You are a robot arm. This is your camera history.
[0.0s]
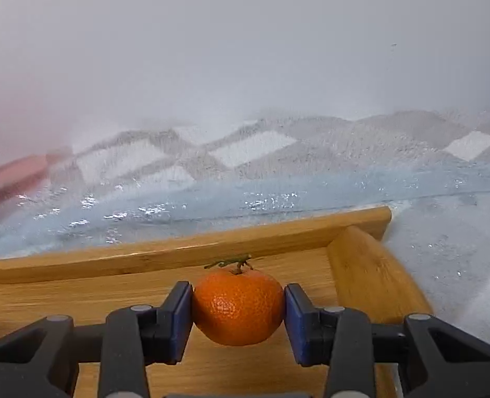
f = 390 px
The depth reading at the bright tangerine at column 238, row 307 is 5 inches.
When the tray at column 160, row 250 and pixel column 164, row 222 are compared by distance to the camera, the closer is the tray at column 160, row 250.
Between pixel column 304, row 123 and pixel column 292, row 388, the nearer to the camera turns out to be pixel column 292, row 388.
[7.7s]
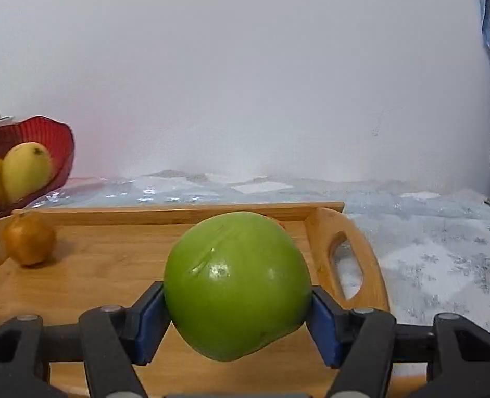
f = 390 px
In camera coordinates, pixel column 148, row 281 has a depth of 12 inches.
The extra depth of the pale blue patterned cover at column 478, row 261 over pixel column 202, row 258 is 8 inches.
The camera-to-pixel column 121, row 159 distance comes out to 28 inches.
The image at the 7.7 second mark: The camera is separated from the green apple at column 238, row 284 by 4 inches.
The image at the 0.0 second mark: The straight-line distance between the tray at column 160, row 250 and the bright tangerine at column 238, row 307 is 5 inches.
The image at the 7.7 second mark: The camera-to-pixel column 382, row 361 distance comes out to 3 inches.
